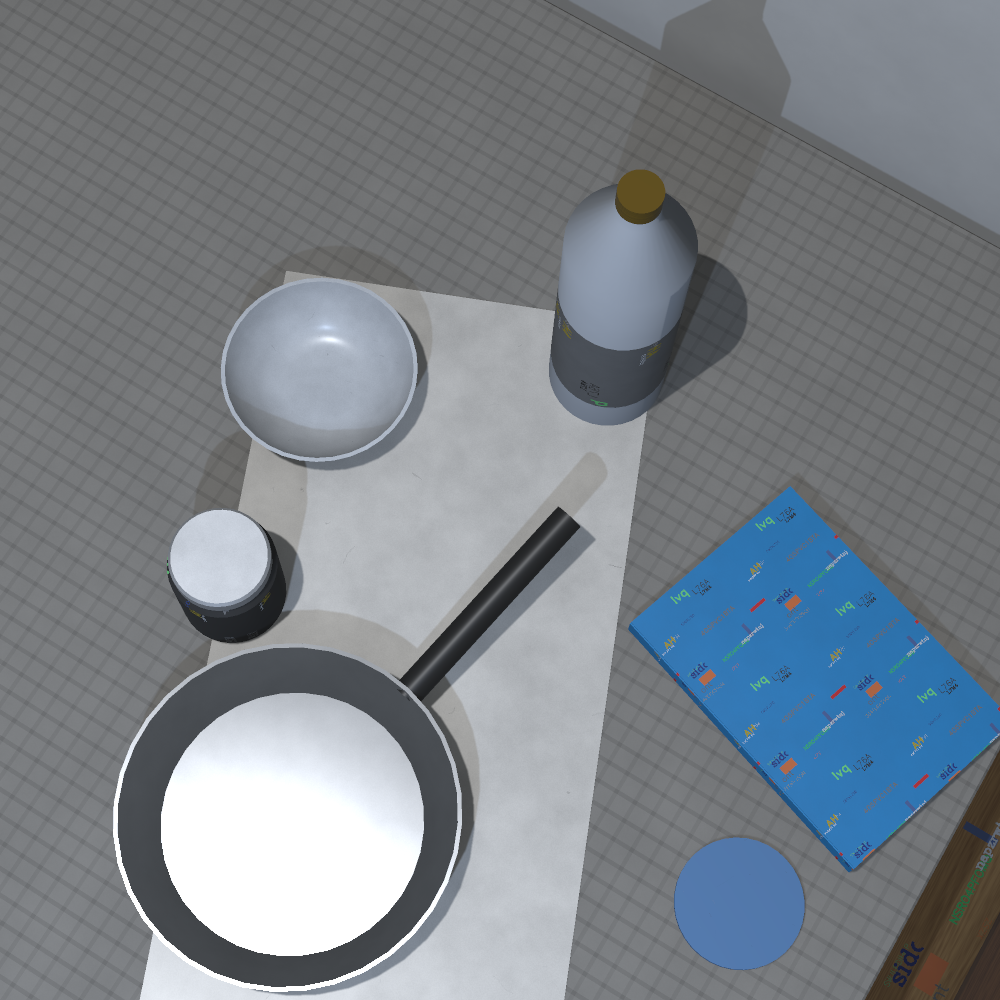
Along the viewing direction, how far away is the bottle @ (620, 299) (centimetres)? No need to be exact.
The bottle @ (620, 299) has a depth from the camera of 133 cm.
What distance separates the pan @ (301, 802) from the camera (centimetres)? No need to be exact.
From the lens, the pan @ (301, 802) is about 146 cm away.
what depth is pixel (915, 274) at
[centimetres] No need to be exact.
Measured from the camera, pixel (915, 274) is 160 cm away.
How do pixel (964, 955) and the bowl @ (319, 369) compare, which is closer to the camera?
Depth-wise, of pixel (964, 955) and the bowl @ (319, 369), the nearer is the bowl @ (319, 369).
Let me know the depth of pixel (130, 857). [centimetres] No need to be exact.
From the lens, pixel (130, 857) is about 141 cm away.
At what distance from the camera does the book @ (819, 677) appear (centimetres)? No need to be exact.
Relative to the camera, the book @ (819, 677) sits at a depth of 148 cm.
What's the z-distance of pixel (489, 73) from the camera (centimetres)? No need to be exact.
The photo places pixel (489, 73) at a depth of 164 cm.
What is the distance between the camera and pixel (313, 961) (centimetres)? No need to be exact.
From where the picture was taken, pixel (313, 961) is about 142 cm away.
